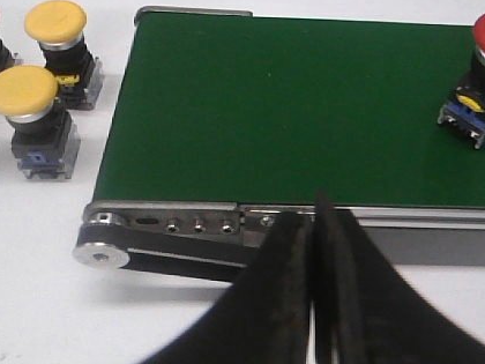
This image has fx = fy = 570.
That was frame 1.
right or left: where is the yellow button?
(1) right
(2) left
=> 2
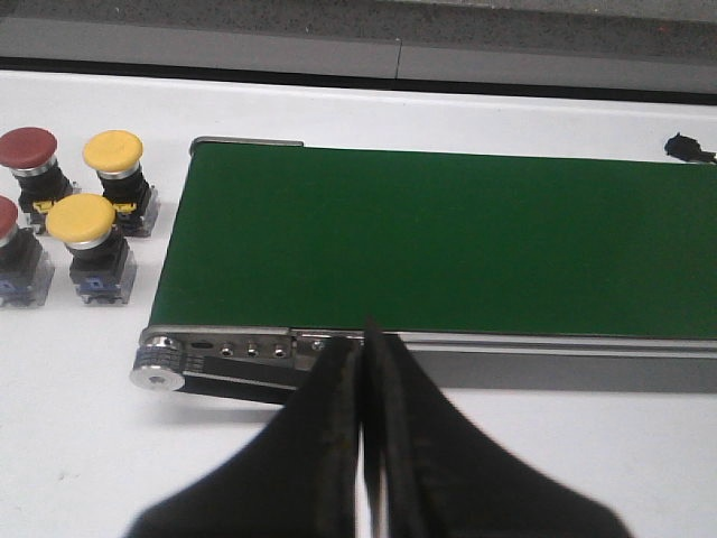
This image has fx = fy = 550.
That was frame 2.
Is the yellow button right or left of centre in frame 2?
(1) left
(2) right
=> 1
